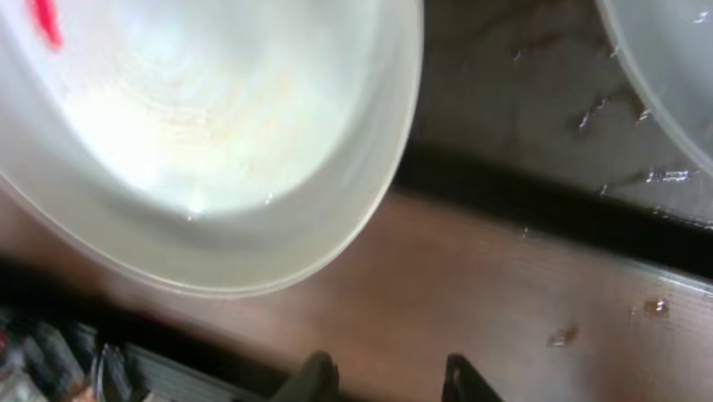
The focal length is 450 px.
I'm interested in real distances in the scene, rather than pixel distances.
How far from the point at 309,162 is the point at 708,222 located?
13.0 centimetres

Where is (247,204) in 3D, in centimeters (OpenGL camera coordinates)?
(-4.3, -0.1, -18.6)

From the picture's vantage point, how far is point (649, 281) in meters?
0.151

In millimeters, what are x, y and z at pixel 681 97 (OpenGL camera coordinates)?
(87, 28, -115)

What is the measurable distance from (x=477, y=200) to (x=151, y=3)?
0.129 m

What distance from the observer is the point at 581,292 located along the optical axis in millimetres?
165

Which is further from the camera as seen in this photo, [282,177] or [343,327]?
[343,327]

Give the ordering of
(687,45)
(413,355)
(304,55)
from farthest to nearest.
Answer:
(413,355) → (304,55) → (687,45)

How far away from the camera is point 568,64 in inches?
4.81

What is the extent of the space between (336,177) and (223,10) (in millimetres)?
64

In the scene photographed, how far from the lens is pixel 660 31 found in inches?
4.29

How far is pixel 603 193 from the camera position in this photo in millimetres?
139

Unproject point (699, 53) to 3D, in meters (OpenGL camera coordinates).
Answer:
(0.086, 0.037, -0.108)

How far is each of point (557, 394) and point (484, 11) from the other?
6.82 inches

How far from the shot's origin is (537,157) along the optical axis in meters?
0.141

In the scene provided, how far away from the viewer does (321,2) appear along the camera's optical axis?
133mm

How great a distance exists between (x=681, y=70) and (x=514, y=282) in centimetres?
9.4

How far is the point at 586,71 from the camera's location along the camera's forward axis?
121 mm

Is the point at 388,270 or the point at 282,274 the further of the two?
the point at 388,270

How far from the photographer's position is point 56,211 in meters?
0.195

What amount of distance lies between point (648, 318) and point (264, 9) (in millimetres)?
172

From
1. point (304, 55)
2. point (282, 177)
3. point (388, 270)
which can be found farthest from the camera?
point (388, 270)
